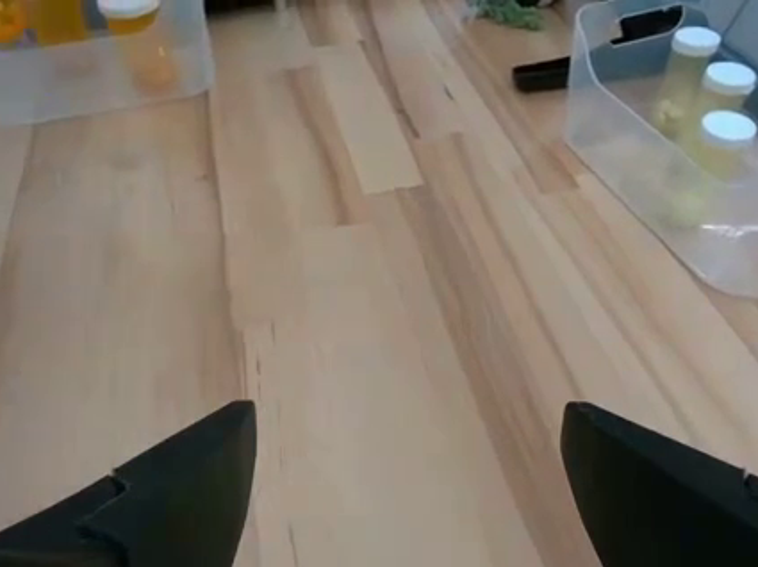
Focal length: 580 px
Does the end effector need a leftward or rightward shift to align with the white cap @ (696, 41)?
Right.
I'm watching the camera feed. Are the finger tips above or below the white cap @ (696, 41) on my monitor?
Below.
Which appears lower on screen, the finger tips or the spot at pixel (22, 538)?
The spot at pixel (22, 538).
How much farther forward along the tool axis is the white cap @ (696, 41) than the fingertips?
Approximately 0.299 m.
